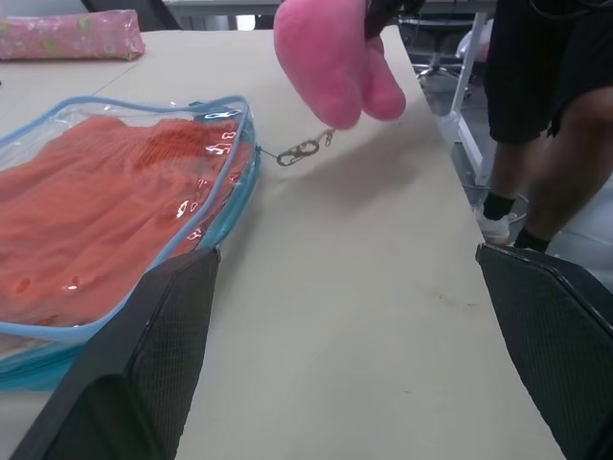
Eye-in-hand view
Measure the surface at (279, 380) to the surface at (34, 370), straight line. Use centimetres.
9.3 centimetres

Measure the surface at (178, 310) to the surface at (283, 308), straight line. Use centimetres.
11.6 centimetres

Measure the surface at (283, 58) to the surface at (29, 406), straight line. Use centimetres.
21.6 centimetres

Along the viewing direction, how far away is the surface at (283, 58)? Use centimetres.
23.2 centimetres

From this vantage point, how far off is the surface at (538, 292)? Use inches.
3.0 inches

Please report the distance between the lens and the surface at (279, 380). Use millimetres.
155 millimetres

